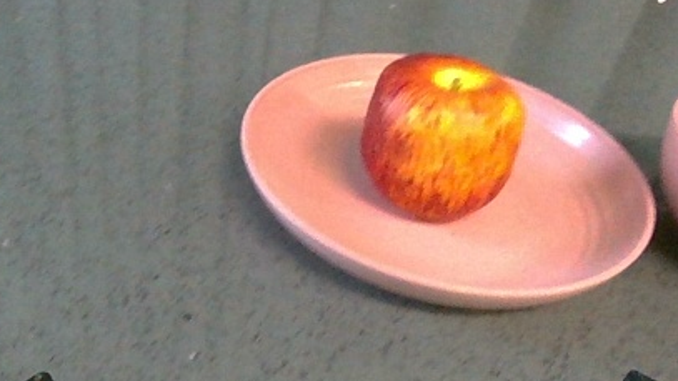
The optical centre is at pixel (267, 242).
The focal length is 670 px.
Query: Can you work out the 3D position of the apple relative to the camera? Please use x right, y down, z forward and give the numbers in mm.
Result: (72, -43, 271)
